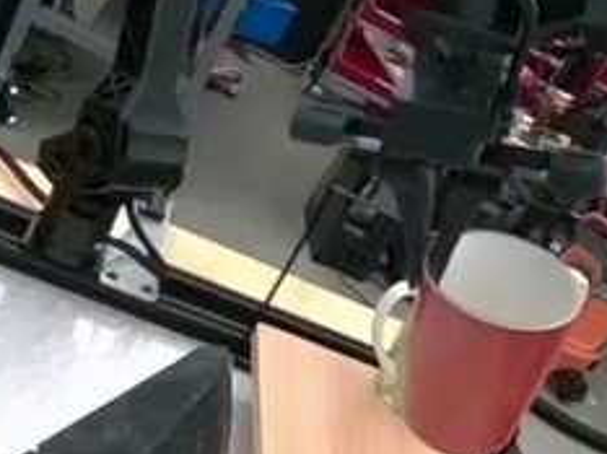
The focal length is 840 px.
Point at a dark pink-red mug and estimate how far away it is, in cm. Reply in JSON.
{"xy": [494, 380], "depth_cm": 50.1}
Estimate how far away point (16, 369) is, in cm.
56.1
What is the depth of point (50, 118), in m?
2.849
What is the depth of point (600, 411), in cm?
312.6
